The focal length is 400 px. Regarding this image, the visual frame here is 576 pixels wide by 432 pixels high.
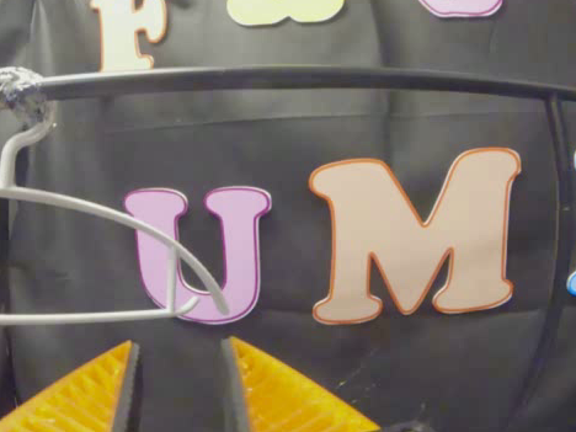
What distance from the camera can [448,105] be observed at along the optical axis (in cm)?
61.0

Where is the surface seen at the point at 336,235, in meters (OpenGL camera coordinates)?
(0.081, -0.037, -0.636)

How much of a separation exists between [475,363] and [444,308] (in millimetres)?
146

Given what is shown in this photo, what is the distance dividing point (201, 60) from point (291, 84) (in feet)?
1.732

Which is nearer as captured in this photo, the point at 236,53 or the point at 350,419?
the point at 350,419

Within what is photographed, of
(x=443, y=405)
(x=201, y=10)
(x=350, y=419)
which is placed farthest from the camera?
(x=201, y=10)

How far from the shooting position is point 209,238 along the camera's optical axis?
0.696 metres

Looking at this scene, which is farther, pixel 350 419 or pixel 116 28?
pixel 116 28

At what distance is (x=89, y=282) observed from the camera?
730mm

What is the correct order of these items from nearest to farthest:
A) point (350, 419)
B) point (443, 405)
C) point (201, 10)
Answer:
point (350, 419) < point (443, 405) < point (201, 10)

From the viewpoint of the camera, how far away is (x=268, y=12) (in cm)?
67.4

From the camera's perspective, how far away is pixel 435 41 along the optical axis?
2.064 ft

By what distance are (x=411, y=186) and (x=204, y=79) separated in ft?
1.511

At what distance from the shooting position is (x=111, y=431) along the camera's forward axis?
0.079 metres

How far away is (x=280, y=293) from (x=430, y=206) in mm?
304

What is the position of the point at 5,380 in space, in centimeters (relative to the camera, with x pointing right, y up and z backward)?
(-61.4, -47.2, -65.5)

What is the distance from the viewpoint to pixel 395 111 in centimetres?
62.7

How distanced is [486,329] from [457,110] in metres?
0.425

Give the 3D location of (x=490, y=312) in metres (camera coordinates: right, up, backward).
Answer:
(0.372, -0.194, -0.607)

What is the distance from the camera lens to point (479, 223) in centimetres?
59.8

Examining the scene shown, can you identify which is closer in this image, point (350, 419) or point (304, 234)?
point (350, 419)

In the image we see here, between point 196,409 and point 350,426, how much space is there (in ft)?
2.310

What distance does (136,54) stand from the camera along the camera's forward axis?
720 millimetres
